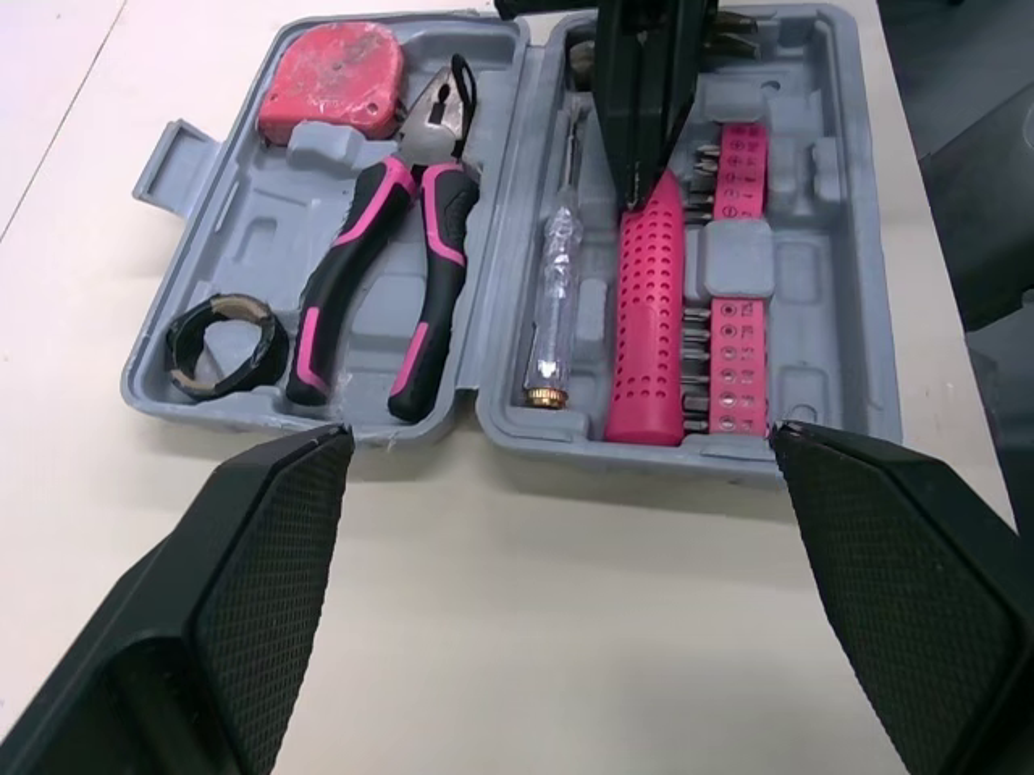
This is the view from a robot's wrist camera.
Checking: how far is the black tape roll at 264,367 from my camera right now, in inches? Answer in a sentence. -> The distance between the lens and the black tape roll at 264,367 is 8.5 in.
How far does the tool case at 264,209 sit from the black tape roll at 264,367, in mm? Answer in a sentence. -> The straight-line distance between the black tape roll at 264,367 and the tool case at 264,209 is 79 mm.
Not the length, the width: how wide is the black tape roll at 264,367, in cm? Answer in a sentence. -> The true width of the black tape roll at 264,367 is 4.1 cm.
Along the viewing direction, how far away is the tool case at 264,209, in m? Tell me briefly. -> The tool case at 264,209 sits 0.257 m from the camera.
